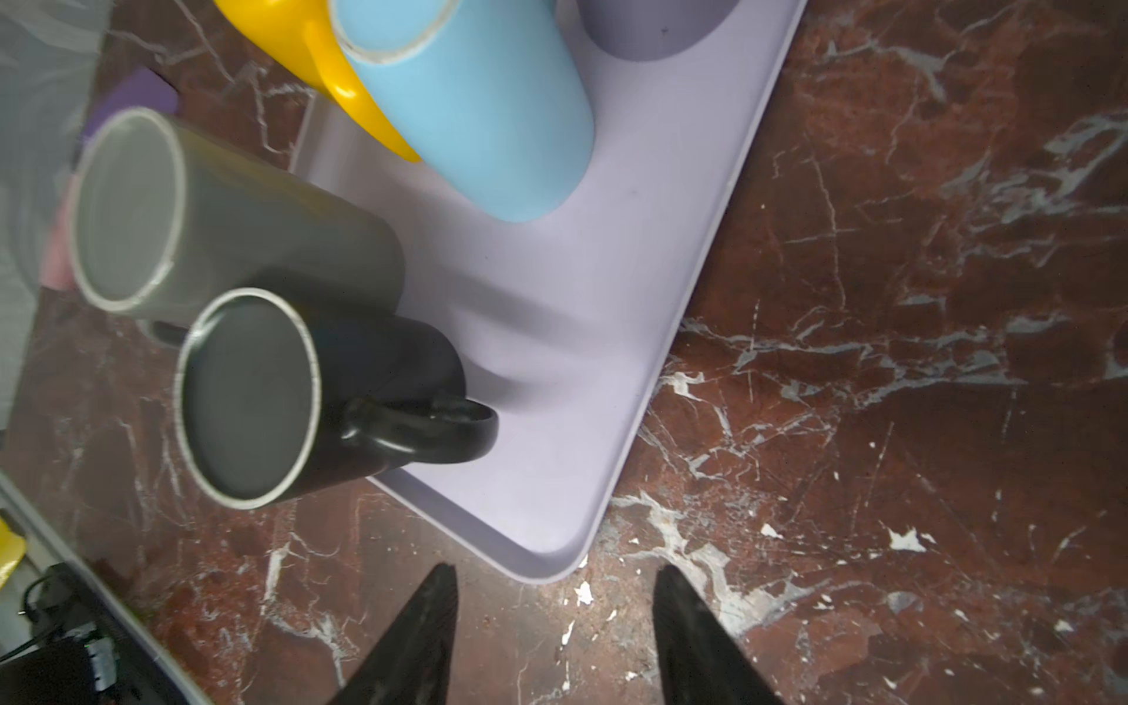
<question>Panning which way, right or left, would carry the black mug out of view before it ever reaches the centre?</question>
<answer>right</answer>
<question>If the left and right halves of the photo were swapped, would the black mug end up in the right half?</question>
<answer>yes</answer>
